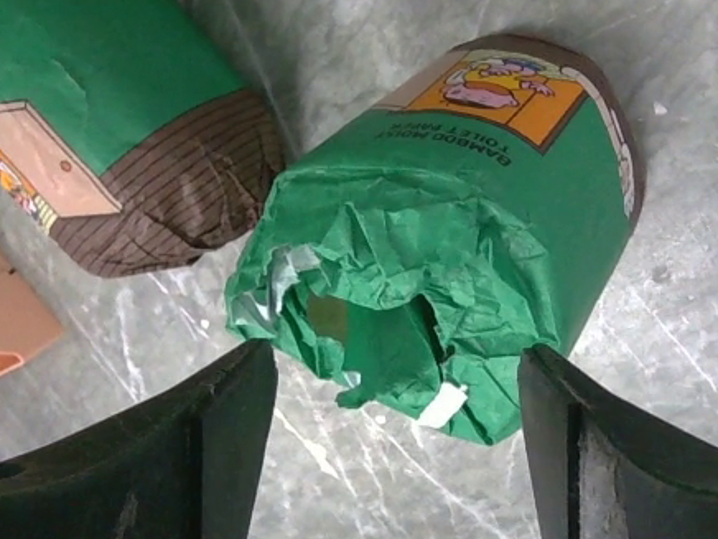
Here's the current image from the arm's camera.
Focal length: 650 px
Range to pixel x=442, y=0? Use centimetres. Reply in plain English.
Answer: The photo places pixel x=442, y=0 at a depth of 26.8 cm.
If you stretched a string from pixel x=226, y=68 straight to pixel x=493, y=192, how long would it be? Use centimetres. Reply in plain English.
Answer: As the crow flies, pixel x=226, y=68 to pixel x=493, y=192 is 18.2 cm.
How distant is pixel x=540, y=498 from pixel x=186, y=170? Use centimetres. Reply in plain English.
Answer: The actual distance between pixel x=186, y=170 and pixel x=540, y=498 is close to 20.7 cm.
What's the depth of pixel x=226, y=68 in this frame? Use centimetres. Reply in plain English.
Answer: From the lens, pixel x=226, y=68 is about 30.9 cm away.
